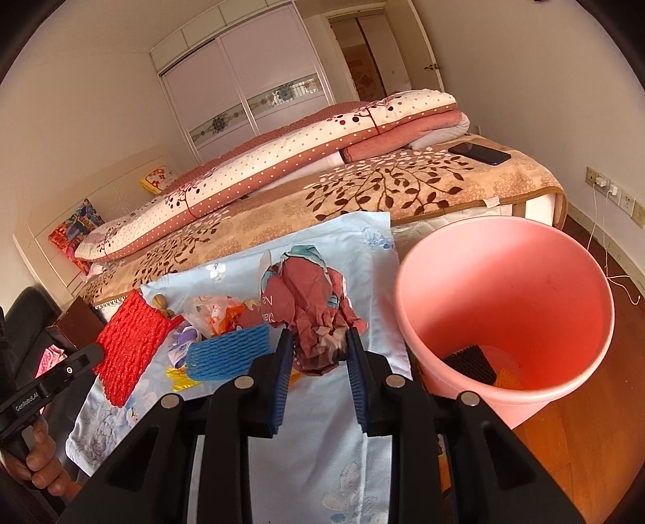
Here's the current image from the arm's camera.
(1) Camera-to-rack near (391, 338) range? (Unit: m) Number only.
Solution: not in the image
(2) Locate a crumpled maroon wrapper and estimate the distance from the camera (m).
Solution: (310, 311), 0.129 metres
